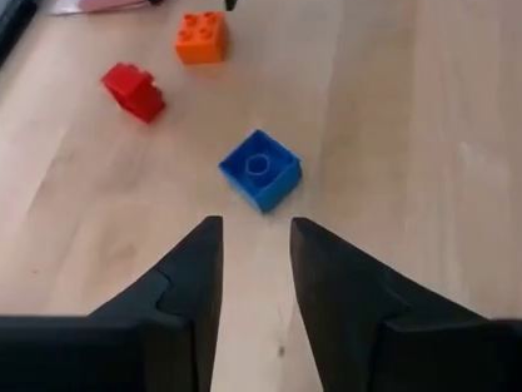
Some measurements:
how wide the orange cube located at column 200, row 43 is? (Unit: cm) Probably around 3.6 cm.
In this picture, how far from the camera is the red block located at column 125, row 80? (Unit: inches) That's 10.4 in.
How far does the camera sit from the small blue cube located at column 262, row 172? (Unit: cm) It's roughly 21.2 cm from the lens.
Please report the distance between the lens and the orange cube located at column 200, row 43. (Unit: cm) 28.2 cm, roughly.
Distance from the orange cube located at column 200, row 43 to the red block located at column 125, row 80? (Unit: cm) 5.9 cm
